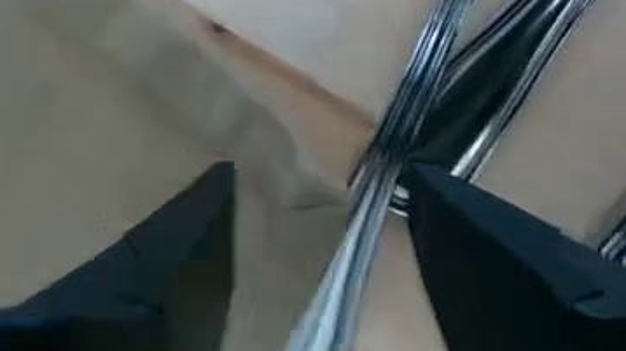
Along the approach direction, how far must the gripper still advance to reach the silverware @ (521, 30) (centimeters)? 1.0 cm
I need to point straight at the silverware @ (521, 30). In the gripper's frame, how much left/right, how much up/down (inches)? 1.3 in right and 1.2 in up
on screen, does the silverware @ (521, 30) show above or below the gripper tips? above
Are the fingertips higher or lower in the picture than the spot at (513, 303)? higher
